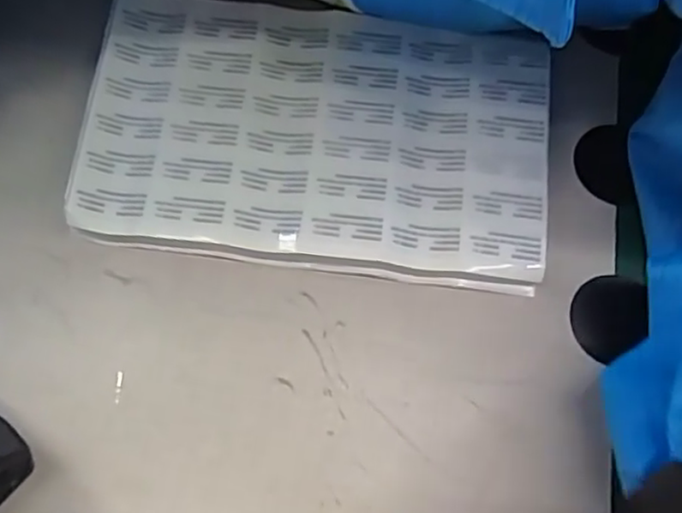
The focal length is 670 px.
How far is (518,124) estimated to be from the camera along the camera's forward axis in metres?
0.29

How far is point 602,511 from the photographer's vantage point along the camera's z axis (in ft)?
0.81

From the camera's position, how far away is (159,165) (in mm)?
279

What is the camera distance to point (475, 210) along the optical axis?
0.910ft

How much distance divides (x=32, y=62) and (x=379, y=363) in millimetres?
209

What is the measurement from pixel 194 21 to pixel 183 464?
19.4 centimetres

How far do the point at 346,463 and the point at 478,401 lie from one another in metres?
0.06

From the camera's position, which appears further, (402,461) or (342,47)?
(342,47)

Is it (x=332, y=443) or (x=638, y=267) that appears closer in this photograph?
(x=332, y=443)

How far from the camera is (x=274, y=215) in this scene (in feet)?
0.90

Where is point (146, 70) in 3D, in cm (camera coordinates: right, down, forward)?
(-8.6, -8.2, 29.7)

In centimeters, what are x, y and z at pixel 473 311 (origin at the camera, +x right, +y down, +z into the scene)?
(5.4, 2.2, 27.1)

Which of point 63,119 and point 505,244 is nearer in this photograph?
point 505,244

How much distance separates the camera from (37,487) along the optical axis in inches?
9.45

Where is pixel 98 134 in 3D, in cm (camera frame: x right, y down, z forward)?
(-10.3, -5.2, 28.2)

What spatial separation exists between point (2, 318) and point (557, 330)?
0.729ft

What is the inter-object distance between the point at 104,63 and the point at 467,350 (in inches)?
7.81

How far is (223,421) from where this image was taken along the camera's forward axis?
25.4cm

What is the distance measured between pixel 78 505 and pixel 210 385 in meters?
0.06

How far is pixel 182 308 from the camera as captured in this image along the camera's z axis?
26.8cm

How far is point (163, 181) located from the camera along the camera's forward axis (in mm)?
276
